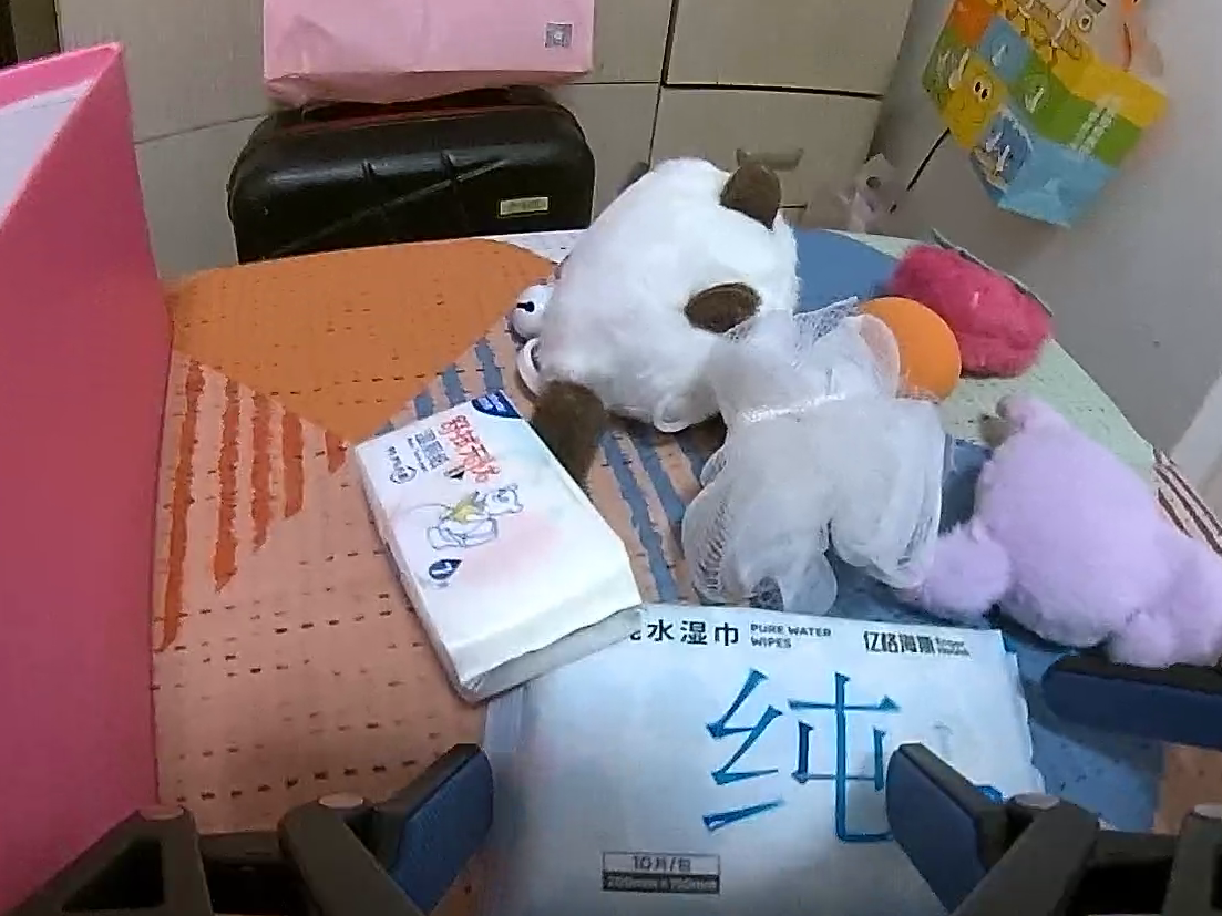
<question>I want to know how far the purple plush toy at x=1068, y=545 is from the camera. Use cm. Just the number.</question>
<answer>19.9</answer>
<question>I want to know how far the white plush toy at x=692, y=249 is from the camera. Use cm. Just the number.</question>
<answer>20.5</answer>
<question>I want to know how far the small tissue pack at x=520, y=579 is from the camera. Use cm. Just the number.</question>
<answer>16.1</answer>
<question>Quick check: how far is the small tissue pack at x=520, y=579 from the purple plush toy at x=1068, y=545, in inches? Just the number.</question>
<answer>5.4</answer>
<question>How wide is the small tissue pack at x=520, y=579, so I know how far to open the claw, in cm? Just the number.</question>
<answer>4.3</answer>
